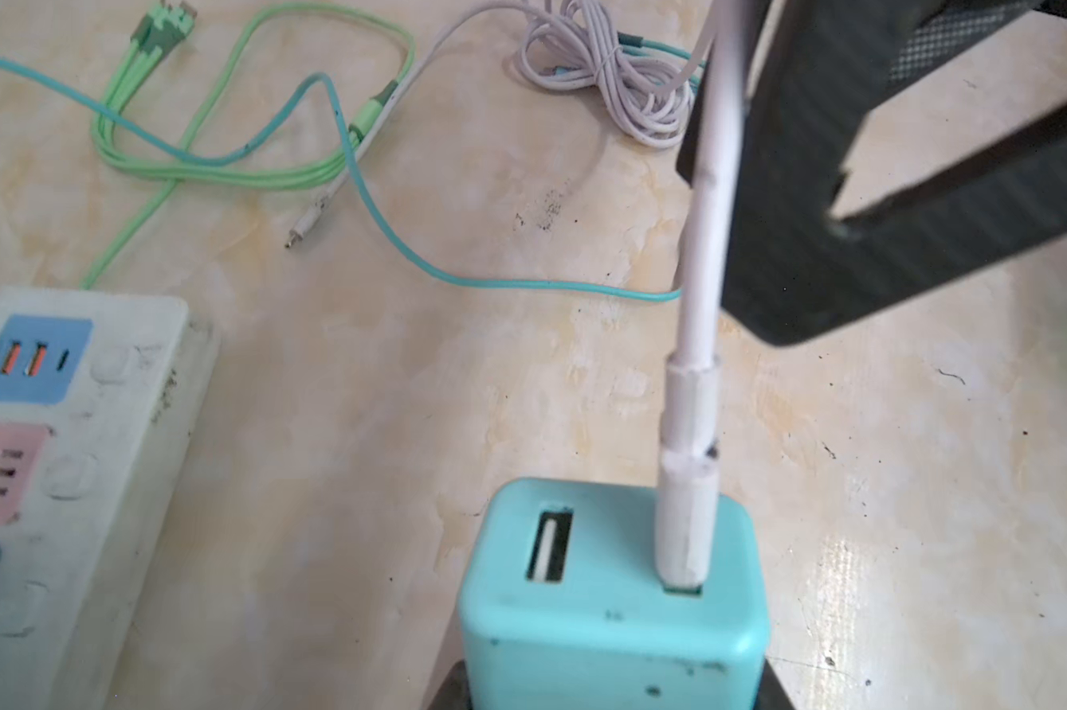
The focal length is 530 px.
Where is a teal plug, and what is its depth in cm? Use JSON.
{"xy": [613, 669], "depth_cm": 6.6}
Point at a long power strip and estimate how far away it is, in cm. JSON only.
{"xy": [49, 456], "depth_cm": 19.6}
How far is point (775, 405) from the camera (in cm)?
24.9
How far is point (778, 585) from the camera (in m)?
0.220
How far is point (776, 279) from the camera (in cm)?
6.1
